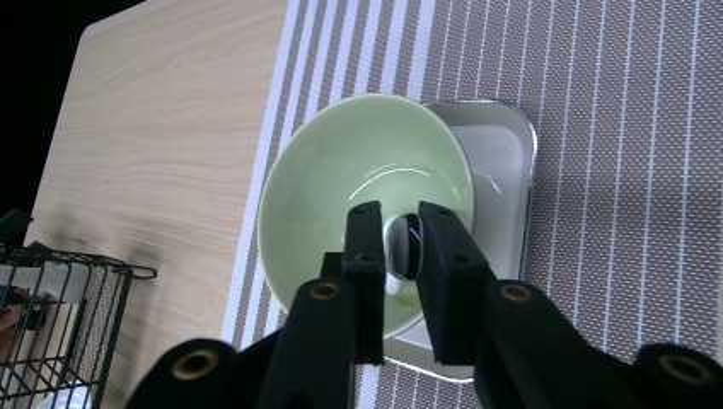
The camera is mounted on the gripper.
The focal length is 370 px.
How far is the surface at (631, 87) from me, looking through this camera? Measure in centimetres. 18.7 cm
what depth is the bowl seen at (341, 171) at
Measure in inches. 8.9 in
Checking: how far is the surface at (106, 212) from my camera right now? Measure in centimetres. 45.7 cm
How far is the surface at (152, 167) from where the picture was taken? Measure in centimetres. 41.9 cm
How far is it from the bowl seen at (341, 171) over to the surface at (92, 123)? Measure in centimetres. 49.4 cm
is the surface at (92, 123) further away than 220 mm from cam yes
